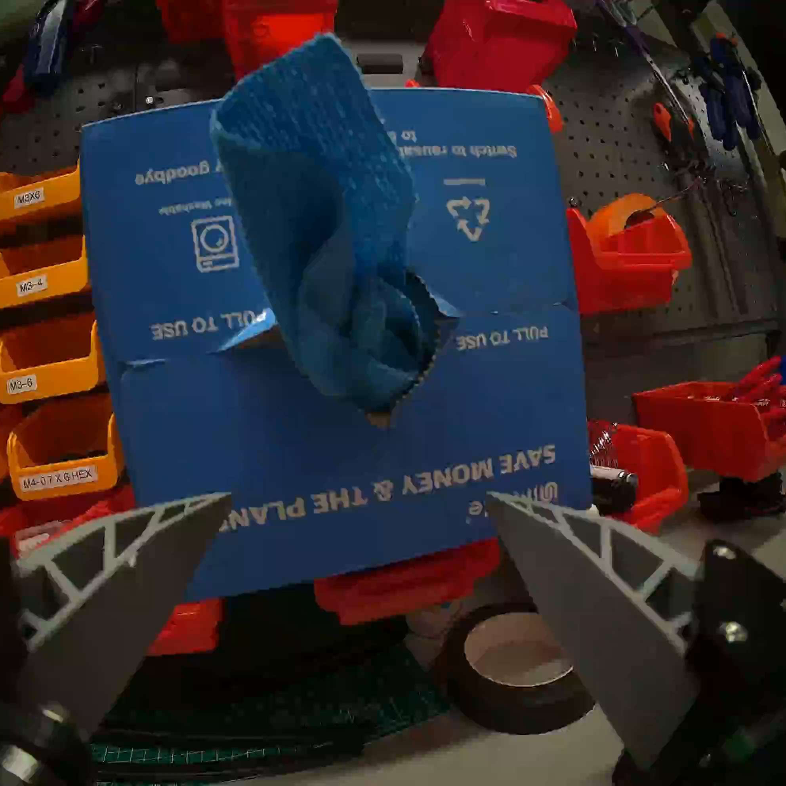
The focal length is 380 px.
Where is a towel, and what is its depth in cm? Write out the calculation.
Location: (324, 230)
Endpoints: (252, 261), (416, 198)
Apparent span = √((416 − 252)² + (261 − 198)²) = 176 px
Real span ≈ 4.5 cm
Depth = focal length × real span ÷ apparent span = 380 × 4.5 ÷ 176 = 9.7 cm
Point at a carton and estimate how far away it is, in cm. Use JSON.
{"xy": [344, 439], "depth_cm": 13.9}
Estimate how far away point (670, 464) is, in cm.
23.6
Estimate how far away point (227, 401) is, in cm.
13.1
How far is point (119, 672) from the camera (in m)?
0.064
